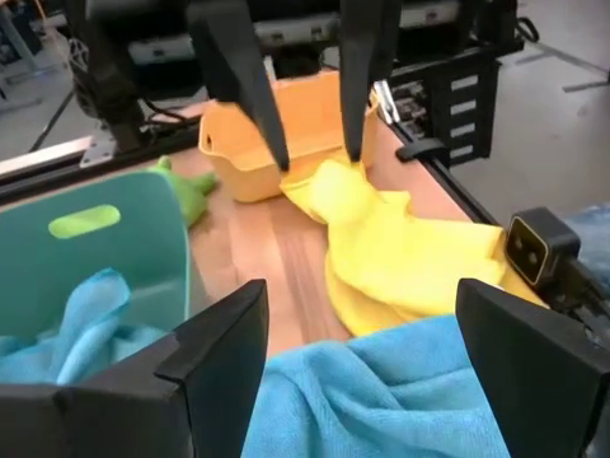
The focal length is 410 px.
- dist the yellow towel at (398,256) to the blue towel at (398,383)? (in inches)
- In the real scene, the yellow towel at (398,256) and the blue towel at (398,383) are separated by 4.2 inches, point to point.
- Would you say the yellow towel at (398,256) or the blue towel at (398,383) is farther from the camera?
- Of the yellow towel at (398,256) and the blue towel at (398,383), the one farther from the camera is the yellow towel.
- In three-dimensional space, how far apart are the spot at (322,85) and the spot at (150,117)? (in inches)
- distance from the spot at (322,85) to the spot at (150,117) is roughly 13.3 inches
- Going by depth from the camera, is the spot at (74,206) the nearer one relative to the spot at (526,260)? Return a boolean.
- False
